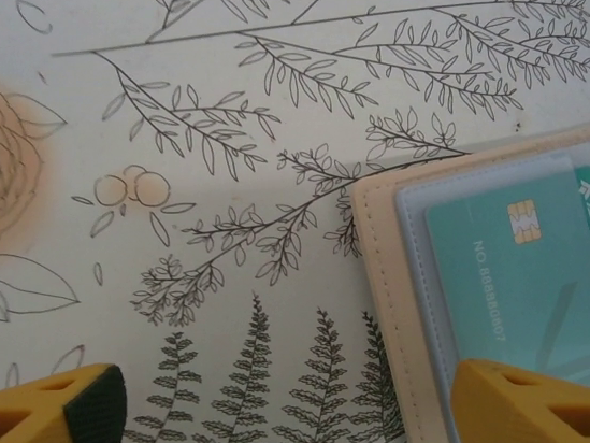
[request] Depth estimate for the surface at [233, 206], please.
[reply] about 11.4 cm
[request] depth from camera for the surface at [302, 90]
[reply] about 11.8 cm
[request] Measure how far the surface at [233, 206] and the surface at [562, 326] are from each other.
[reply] about 9.7 cm
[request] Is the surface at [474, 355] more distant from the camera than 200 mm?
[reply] no
